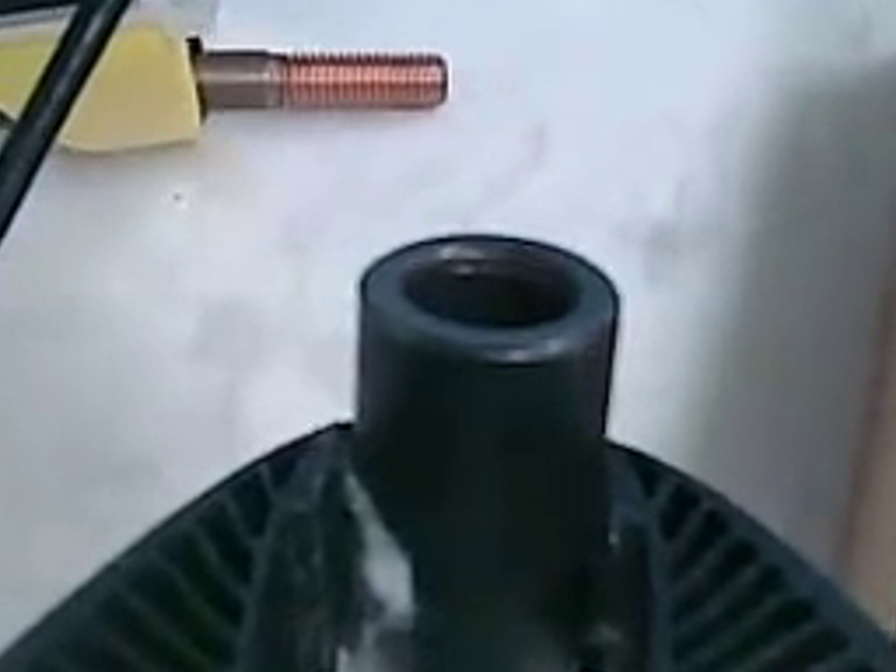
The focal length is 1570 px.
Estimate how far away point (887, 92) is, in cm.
27.5
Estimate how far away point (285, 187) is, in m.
0.253
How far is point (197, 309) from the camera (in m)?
0.238
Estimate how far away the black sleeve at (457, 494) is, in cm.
12.5
